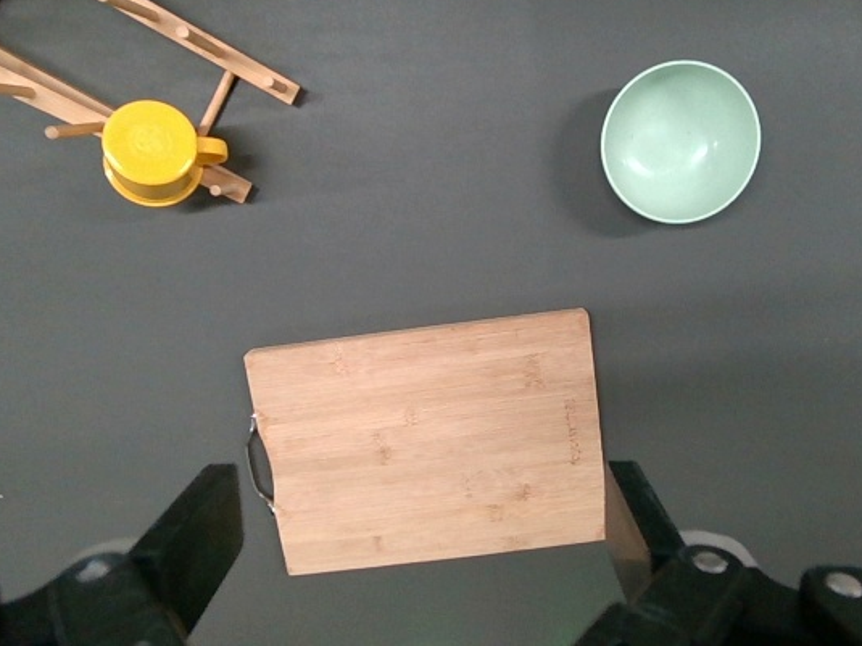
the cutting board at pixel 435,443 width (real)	12.7 inches
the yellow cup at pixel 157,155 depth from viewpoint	18.7 inches
